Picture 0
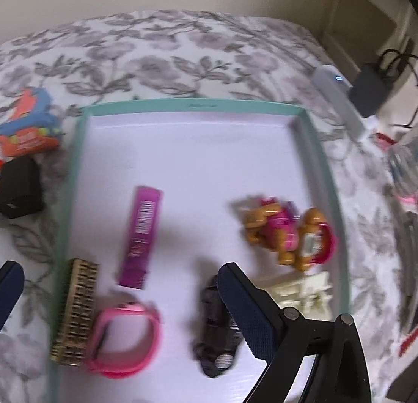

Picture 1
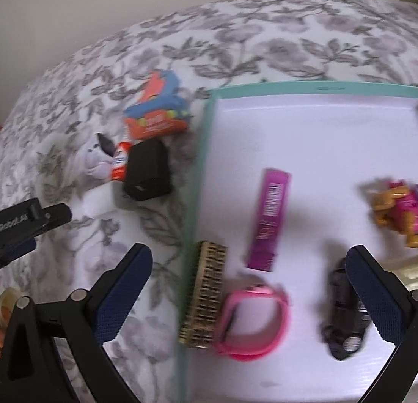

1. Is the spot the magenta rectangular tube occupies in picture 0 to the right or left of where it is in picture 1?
left
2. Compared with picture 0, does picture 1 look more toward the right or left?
left
